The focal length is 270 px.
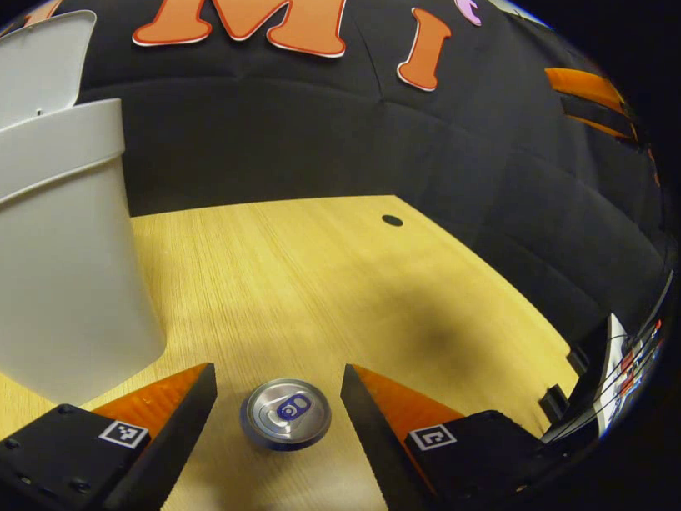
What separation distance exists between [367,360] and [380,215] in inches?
16.59

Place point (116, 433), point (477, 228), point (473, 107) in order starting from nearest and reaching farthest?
point (116, 433), point (473, 107), point (477, 228)

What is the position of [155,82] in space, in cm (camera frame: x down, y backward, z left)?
(-30.6, -24.7, 25.1)

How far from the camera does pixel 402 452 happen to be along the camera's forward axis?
0.070 metres

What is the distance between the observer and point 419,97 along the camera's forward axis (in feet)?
1.781

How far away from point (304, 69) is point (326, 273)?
1.361 ft

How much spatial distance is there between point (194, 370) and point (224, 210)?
17.77 inches

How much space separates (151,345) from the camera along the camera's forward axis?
0.715 ft

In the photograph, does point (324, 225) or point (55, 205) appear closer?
point (55, 205)

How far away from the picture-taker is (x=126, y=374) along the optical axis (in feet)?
0.632

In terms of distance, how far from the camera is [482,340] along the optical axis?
0.387 m

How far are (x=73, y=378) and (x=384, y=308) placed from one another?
41.3 cm

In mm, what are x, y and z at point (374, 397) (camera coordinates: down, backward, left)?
(74, -109, -20)

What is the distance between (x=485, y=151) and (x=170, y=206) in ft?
3.402

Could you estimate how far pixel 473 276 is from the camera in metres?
0.538

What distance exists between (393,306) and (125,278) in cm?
35.4

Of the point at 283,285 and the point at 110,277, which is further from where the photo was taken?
the point at 283,285

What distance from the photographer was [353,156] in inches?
22.47

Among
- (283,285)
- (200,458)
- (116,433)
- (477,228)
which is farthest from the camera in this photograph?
(477,228)

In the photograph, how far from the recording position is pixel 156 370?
0.713 ft

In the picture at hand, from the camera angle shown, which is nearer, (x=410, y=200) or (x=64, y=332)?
(x=64, y=332)

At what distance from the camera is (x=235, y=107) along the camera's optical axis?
0.355m

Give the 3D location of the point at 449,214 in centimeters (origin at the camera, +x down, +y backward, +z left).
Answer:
(-16.0, -87.9, -39.1)
